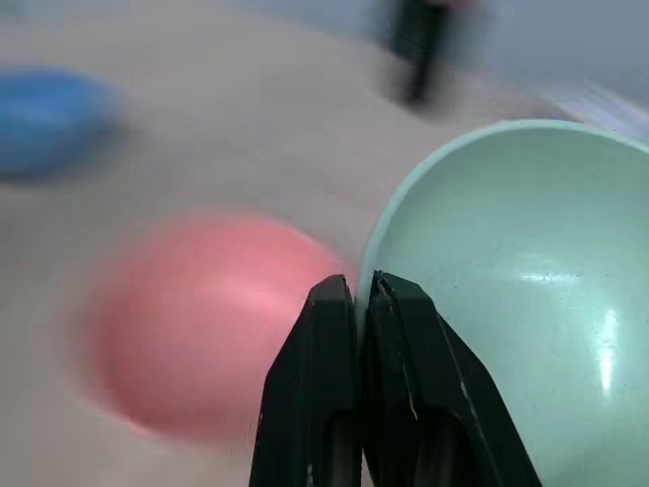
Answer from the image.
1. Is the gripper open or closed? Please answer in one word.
Closed
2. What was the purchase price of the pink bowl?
The price of the pink bowl cannot be determined from the photo.
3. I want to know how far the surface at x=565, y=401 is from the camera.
0.123 m
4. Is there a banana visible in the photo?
No, there is not.
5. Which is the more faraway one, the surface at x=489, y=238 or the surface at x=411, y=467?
The surface at x=489, y=238
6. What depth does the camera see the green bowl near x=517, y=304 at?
0.127 m
